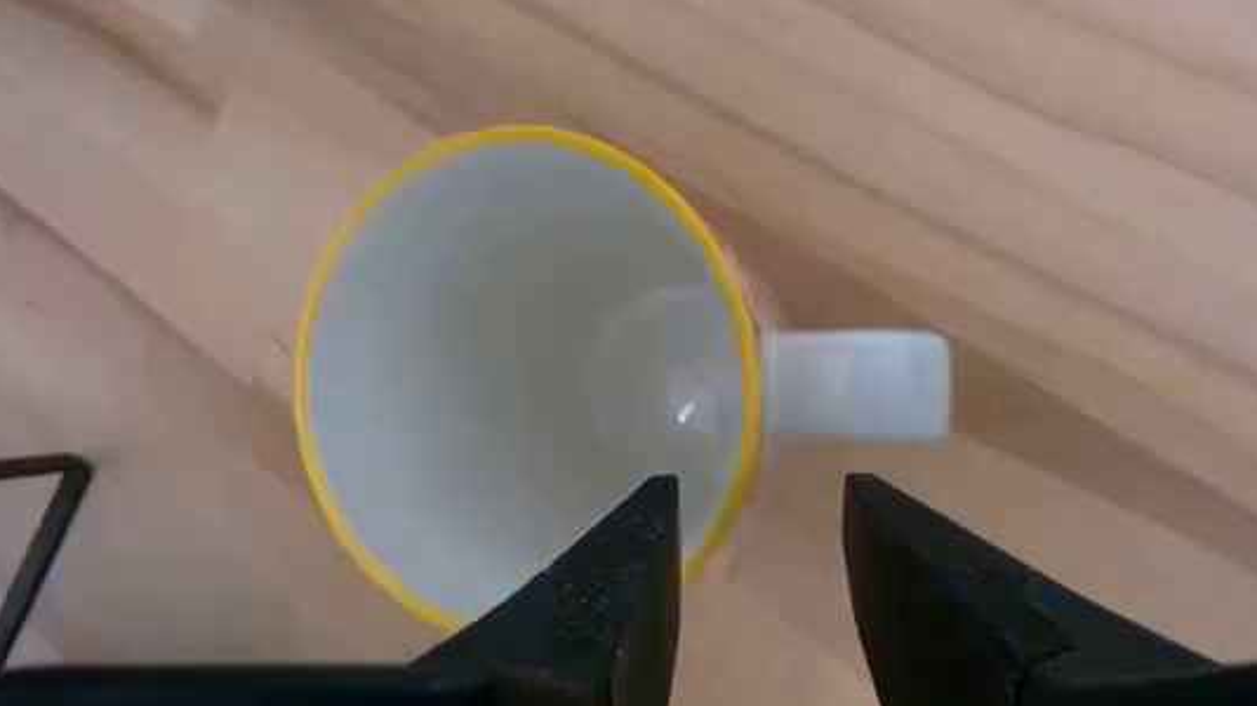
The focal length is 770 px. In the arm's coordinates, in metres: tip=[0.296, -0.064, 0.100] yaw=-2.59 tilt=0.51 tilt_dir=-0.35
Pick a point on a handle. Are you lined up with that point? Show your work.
Handle: at (858, 382)
Where the gripper would land: (869, 457)
Gap right in the image ≈ 0.009 m
Gap up in the image ≈ 0.018 m
Image right, in the arm's axes = (cos(yaw), sin(yaw)) = (cos(-2.59), sin(-2.59)) = (-0.852, -0.524)
Image up, in the arm's axes = (-sin(yaw), cos(yaw)) = (0.524, -0.852)
Move = gap right × image right + gap up × image up = 0.009 × (-0.852, -0.524) + 0.018 × (0.524, -0.852) = (0.002, -0.020) m
Target = tip + move = (0.296, -0.064) + (0.002, -0.020) = (0.298, -0.084) m
Distance to move = √(0.002² + (-0.020)²) = 0.02010 m
Lined up (within 0.02 m)? 0.02010 ≥ 0.02, so no
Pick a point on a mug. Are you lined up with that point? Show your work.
Mug: at (497, 347)
Where the gripper would land: (869, 457)
Gap right in the image ≈ -0.078 m
Gap up in the image ≈ 0.028 m
Image right, in the arm's axes = (cos(yaw), sin(yaw)) = (cos(-2.59), sin(-2.59)) = (-0.852, -0.524)
Image up, in the arm's axes = (-sin(yaw), cos(yaw)) = (0.524, -0.852)
Move = gap right × image right + gap up × image up = -0.078 × (-0.852, -0.524) + 0.028 × (0.524, -0.852) = (0.081, 0.017) m
Target = tip + move = (0.296, -0.064) + (0.081, 0.017) = (0.377, -0.047) m
Distance to move = √(0.081² + 0.017²) = 0.083 m
Lined up (within 0.02 m)? 0.083 ≥ 0.02, so no
